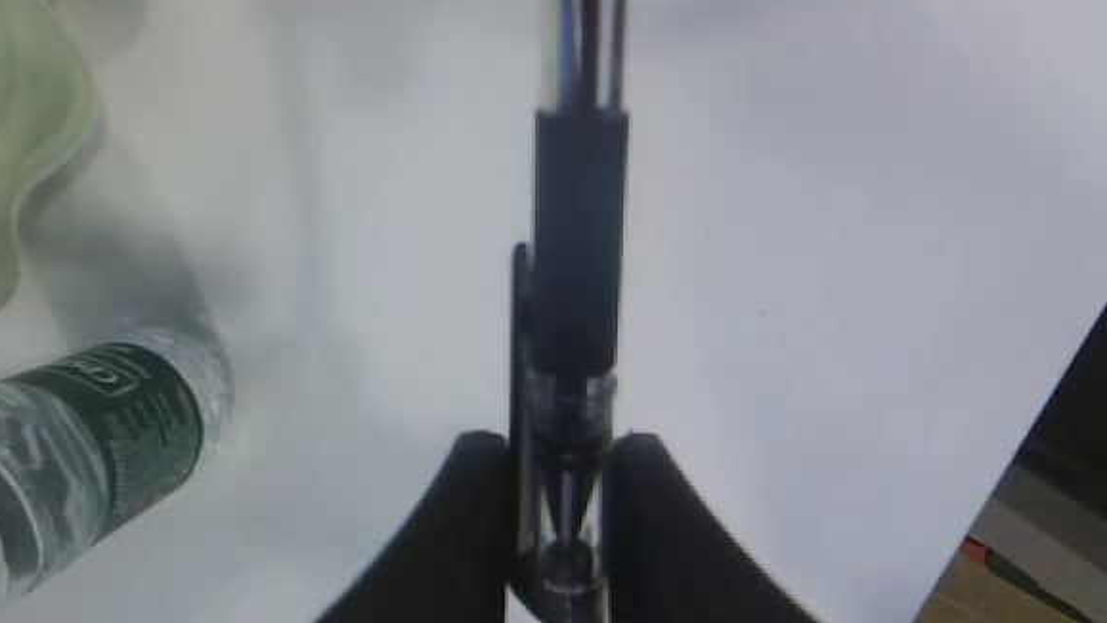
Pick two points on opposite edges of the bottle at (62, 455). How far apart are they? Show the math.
Physical size ≈ 5.6 cm
Edges: (30, 371), (96, 542)
Size in the image = √((96 - 30)² + (542 - 371)²) = 183 px
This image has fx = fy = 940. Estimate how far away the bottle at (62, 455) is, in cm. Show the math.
Depth = focal length × physical size / size in the image = 940 × 5.6 / 183 = 28.8 cm
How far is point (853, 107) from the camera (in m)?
0.311
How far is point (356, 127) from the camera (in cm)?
33.8
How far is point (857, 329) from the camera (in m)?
0.322
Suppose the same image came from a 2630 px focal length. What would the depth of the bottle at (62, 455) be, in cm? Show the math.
Depth = focal length × physical size / size in the image = 2630 × 5.6 / 183 = 80.5 cm
